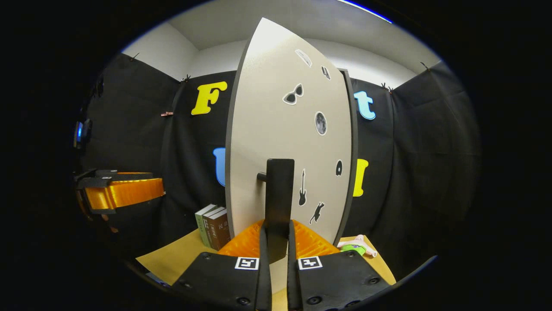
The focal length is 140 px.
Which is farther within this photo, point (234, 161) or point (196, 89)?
point (196, 89)

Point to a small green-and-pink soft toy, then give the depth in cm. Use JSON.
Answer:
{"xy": [356, 245], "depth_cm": 51.0}

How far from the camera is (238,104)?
5.35 inches

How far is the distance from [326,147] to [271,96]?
162mm

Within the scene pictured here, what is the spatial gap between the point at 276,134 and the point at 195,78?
1.35 metres

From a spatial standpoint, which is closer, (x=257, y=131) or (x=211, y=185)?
(x=257, y=131)

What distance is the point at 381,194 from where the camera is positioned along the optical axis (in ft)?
2.86

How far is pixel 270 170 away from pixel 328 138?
19.9 cm

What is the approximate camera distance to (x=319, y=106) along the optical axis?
24.9cm

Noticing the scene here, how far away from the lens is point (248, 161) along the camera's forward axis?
5.86 inches

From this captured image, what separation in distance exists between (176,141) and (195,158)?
26.0cm

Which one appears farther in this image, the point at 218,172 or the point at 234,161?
the point at 218,172

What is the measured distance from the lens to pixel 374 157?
869 mm

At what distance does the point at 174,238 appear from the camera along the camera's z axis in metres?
0.82

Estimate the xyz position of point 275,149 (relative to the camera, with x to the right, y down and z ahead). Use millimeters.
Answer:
(-2, -14, 172)

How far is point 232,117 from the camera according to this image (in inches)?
5.27

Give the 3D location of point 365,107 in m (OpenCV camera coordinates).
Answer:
(0.696, -0.459, 0.862)

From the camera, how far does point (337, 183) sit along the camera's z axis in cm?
31.7
